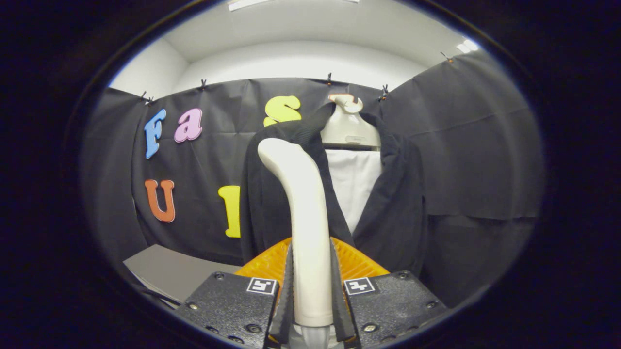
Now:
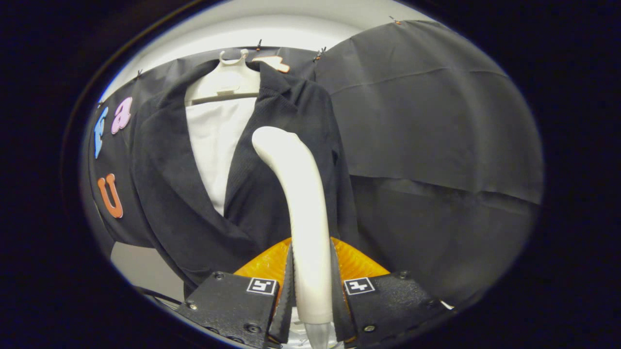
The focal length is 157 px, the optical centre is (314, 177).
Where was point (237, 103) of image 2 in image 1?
[367, 155]
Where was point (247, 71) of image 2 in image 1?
[363, 123]
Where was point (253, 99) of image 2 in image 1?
[377, 153]
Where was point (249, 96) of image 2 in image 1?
[372, 149]
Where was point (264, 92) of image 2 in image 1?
[387, 150]
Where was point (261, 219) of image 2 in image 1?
[376, 247]
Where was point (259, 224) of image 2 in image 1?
[374, 250]
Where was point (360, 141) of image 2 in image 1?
[429, 183]
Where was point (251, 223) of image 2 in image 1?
[368, 250]
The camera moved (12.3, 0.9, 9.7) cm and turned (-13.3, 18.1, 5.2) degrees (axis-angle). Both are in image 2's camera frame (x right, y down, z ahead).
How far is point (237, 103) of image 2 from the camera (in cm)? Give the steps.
Same point in image 1: (367, 155)
Lens distortion: too large to triangulate
Estimated depth ~ 19.7 cm
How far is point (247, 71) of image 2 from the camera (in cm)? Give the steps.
Same point in image 1: (363, 123)
Lens distortion: too large to triangulate
Estimated depth ~ 20.4 cm
